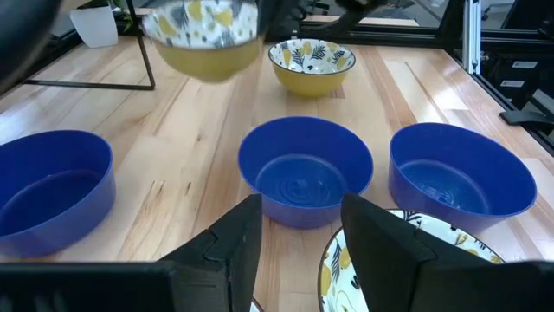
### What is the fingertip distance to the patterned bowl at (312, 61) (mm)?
387 mm

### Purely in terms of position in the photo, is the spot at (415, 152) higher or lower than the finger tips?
higher

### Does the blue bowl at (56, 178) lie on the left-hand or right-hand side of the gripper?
left

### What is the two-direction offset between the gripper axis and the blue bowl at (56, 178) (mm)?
left by 232 mm; down by 57 mm

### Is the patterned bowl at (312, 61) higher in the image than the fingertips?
yes

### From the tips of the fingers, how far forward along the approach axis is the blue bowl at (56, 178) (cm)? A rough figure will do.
16 cm

